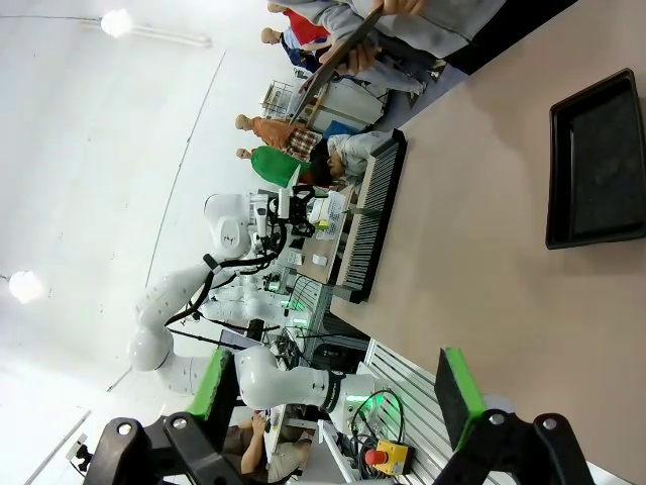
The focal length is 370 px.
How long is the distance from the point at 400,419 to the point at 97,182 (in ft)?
18.446

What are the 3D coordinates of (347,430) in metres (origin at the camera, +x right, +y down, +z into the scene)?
(0.066, 0.537, 0.998)

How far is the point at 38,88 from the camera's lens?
13.841 ft

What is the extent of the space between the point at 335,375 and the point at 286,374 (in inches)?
6.14

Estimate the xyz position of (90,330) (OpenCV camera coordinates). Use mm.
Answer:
(-3730, 1258, 4822)

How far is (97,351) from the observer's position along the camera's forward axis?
4.861 meters

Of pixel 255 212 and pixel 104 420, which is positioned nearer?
pixel 255 212

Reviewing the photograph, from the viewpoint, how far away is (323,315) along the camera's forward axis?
2.171m

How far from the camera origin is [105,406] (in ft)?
11.954

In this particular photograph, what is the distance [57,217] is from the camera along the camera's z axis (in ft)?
14.940

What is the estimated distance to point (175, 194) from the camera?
5.231m

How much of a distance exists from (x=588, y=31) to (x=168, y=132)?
19.058ft

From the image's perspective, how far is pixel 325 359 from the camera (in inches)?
93.25

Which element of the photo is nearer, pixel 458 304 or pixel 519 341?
pixel 519 341

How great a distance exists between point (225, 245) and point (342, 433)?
66.1 centimetres

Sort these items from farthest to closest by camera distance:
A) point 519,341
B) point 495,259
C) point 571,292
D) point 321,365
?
1. point 321,365
2. point 495,259
3. point 519,341
4. point 571,292

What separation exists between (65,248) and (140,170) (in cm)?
173.9

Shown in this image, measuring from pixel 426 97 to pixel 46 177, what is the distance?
5.543m

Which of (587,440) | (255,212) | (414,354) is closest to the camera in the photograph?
(587,440)

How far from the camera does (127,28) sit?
3046 mm

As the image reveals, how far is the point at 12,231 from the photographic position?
423.6 cm

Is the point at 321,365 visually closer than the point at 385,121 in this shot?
Yes

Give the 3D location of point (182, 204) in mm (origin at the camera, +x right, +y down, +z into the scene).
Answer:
(-2210, -722, 5275)
